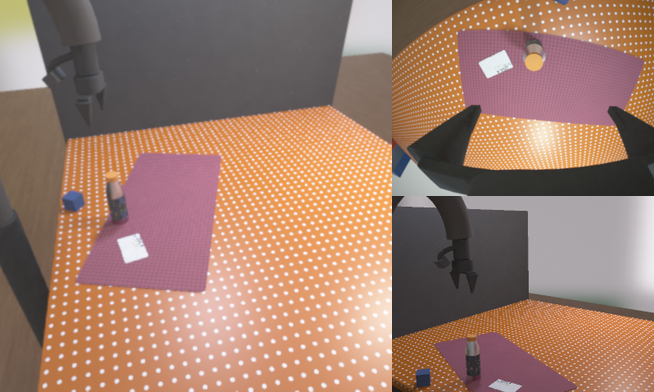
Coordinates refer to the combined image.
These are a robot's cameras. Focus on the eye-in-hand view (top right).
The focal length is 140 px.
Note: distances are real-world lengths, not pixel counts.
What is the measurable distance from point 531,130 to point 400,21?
2.026 m

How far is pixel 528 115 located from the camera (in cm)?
45.9

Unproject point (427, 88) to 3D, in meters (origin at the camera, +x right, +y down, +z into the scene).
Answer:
(-0.362, -0.038, 0.435)

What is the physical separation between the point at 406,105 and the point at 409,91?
10.9 centimetres

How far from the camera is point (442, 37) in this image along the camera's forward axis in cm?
33.5

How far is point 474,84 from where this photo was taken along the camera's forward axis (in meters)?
0.412

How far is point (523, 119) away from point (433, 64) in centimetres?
36.2

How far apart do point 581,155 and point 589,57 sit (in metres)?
0.462

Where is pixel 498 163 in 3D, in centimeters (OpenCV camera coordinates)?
(-13.0, 34.1, 65.3)

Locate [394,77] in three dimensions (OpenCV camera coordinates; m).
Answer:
(-0.570, -0.091, 0.419)

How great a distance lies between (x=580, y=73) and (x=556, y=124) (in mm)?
205

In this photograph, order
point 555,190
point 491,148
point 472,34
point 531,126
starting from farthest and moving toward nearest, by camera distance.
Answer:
1. point 491,148
2. point 531,126
3. point 472,34
4. point 555,190

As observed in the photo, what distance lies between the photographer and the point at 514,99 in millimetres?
430

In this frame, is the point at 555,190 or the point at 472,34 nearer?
the point at 555,190

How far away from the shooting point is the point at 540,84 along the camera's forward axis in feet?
1.293

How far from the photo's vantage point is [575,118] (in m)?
0.453

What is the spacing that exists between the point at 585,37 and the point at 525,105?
0.269 metres

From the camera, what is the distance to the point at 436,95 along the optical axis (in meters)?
0.450

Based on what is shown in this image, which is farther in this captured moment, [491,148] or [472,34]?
[491,148]

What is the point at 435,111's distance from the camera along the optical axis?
0.496 m

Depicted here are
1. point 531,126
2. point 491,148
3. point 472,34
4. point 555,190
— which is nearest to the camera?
point 555,190

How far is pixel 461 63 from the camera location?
0.375 metres
